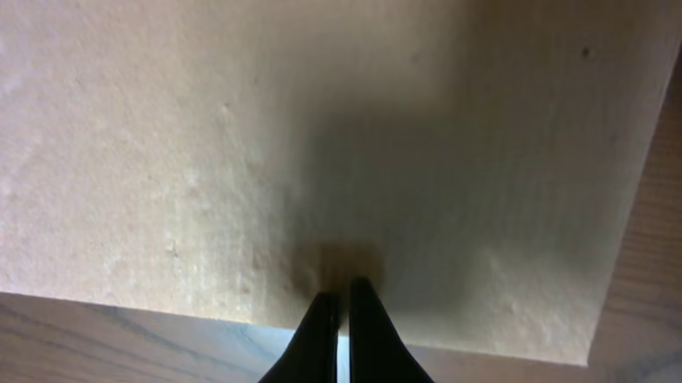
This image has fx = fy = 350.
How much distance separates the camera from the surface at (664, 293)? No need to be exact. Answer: 19 centimetres.
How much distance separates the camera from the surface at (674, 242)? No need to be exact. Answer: 19 centimetres.
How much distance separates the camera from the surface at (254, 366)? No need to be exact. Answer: 22 centimetres.
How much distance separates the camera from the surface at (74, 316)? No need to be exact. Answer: 22 centimetres.
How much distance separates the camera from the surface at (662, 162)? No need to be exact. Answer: 18 centimetres.
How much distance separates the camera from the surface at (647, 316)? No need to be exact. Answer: 20 centimetres.
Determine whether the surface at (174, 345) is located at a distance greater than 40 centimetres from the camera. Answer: No.
